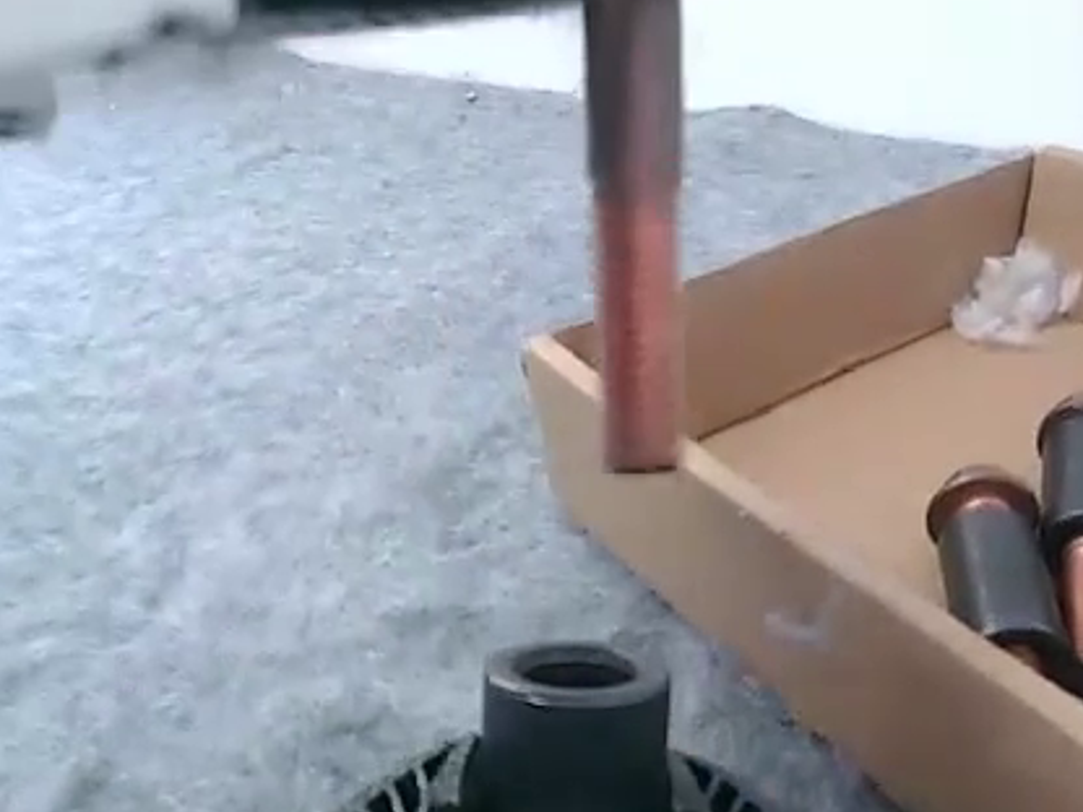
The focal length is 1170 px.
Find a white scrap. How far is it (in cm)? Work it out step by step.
Location: (1021, 290)
Edge pixels: (991, 342), (1049, 253)
Size in pixels = √((1049 - 991)² + (342 - 253)²) = 106 px
Real size ≈ 2.7 cm
Distance = focal length × real size / size in pixels = 1170 × 2.7 / 106 = 29.8 cm
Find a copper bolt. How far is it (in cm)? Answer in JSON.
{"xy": [633, 3], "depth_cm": 11.2}
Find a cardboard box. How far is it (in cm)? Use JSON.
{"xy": [836, 399], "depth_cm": 28.4}
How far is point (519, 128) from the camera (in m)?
0.496
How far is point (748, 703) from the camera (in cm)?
20.4
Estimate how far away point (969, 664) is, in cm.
15.3
